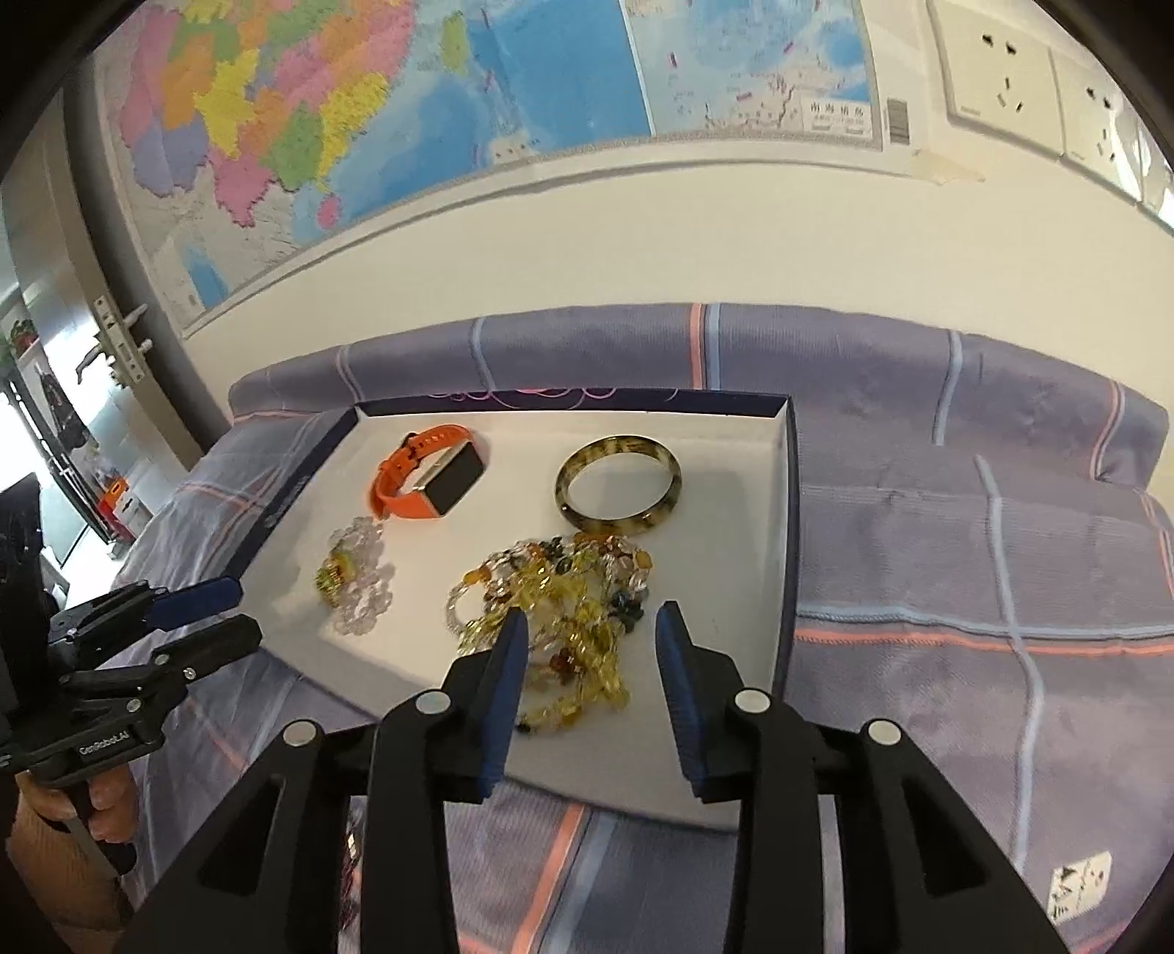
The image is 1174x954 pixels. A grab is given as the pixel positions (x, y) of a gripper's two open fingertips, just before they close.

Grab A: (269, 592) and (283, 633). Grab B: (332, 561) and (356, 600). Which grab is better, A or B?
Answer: B

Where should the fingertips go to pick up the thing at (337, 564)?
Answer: [[300, 589], [395, 568]]

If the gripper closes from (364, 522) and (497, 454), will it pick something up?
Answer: Yes

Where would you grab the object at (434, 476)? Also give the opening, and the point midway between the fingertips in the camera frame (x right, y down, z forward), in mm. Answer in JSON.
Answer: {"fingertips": [[365, 504], [492, 444]], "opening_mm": 88, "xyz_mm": [-97, -20, 254]}

